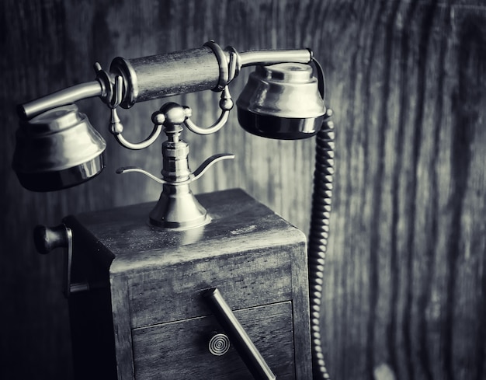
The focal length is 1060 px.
1. Estimate how far from the lens the side crank knob seen at [50, 238] is.
About 79.0 centimeters.
2. Range to the chrome bell-shaped earpiece seen at [57, 150]?
About 74.0 centimeters.
3. Tell me the distance from the viewpoint to the spot at pixel [375, 200].
About 101.2 centimeters.
4. How far into the scene is the spot at pixel [2, 310], counting from the camera?
About 92.7 centimeters.
5. Less than 200 centimeters from the camera: is that where the spot at pixel [288, 36] is? Reply YES or NO.
YES.
6. dist the side crank knob seen at [50, 238] to the chrome bell-shaped earpiece seen at [57, 150]?
About 8.2 centimeters.
7. How far from the camera would you say the spot at pixel [50, 50] is?
About 87.7 centimeters.
8. Next, the distance between the spot at pixel [2, 310] and the spot at pixel [50, 50].
About 23.2 centimeters.
